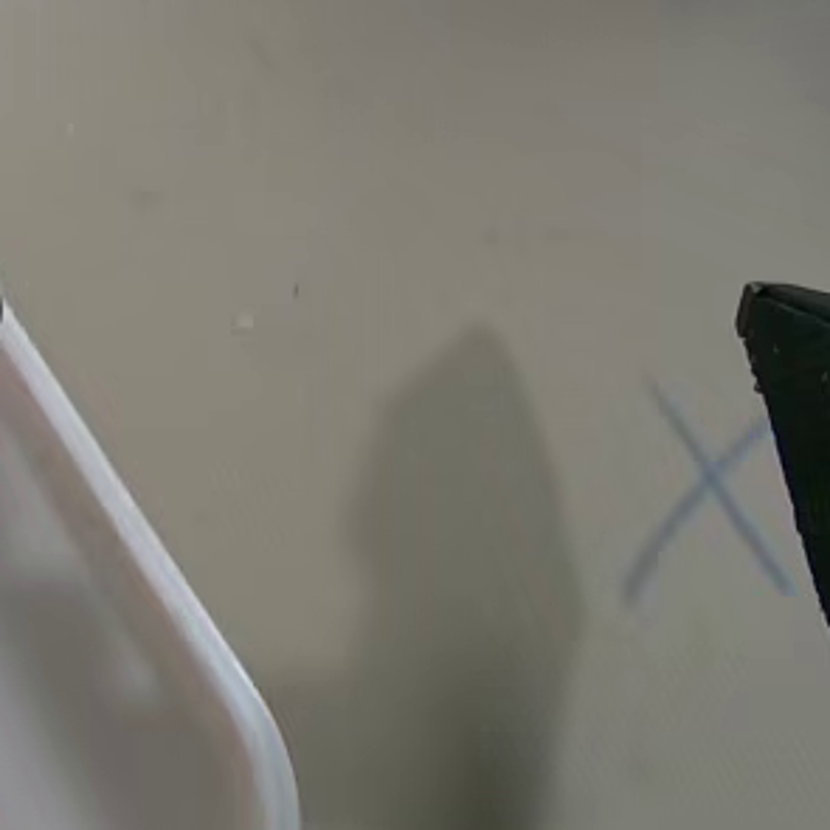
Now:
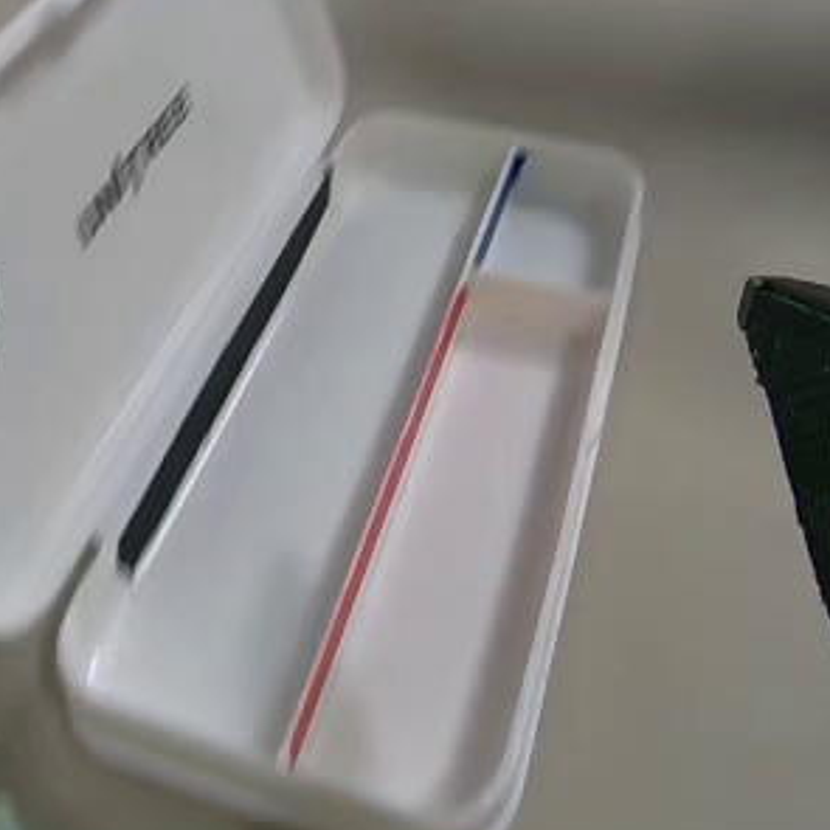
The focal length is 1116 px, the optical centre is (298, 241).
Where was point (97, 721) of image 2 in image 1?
out of view
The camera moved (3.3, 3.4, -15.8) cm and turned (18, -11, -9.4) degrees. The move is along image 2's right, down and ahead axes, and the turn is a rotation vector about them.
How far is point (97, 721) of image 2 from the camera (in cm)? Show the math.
Same point in image 1: out of view, so can't triangulate
Depth ≈ 21.8 cm
